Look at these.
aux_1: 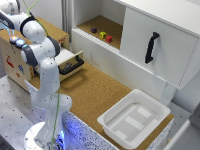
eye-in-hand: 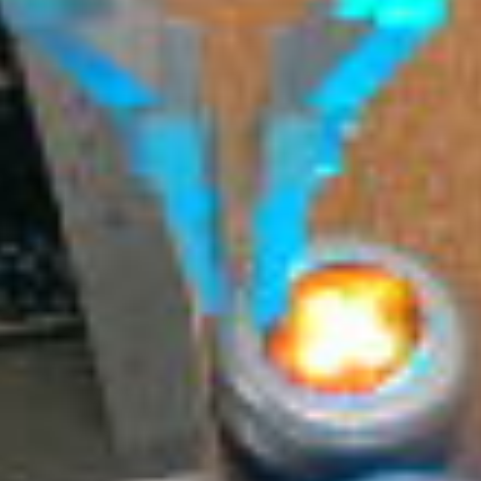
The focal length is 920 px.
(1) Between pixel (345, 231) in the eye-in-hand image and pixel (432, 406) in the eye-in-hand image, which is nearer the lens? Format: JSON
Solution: {"answer": "pixel (432, 406) in the eye-in-hand image"}
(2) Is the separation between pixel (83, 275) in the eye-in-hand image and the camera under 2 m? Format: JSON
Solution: {"answer": true}
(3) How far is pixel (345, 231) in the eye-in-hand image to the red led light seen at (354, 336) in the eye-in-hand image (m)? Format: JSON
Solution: {"answer_m": 0.084}
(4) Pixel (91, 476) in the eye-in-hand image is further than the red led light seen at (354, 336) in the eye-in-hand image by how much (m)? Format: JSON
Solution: {"answer_m": 1.425}
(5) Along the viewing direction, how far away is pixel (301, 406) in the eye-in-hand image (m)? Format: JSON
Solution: {"answer_m": 0.221}
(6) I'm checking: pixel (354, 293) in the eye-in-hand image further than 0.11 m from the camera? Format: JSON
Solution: {"answer": true}
